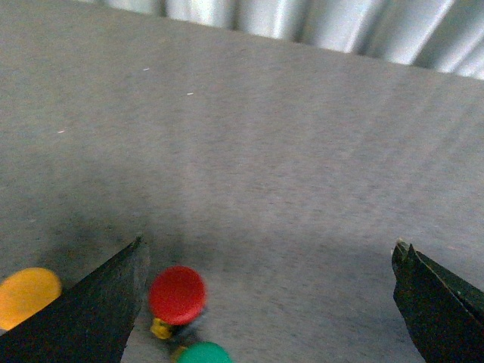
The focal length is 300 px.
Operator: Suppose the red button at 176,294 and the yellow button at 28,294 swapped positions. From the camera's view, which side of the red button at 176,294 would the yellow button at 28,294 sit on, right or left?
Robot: right
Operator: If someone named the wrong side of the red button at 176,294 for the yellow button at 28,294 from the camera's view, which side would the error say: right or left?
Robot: right
